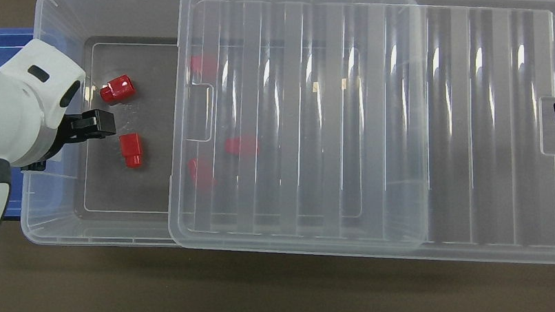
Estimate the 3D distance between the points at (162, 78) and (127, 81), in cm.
6.8
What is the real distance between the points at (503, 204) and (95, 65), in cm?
69.9
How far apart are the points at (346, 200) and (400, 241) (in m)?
0.094
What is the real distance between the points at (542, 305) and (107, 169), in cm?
79.6
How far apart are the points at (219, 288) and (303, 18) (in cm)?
47.5
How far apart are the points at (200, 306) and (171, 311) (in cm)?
5.2
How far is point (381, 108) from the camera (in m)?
0.681
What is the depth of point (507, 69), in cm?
68.1
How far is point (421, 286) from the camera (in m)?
0.821
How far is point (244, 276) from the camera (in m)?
0.829
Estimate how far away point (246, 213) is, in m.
0.668
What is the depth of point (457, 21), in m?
0.697
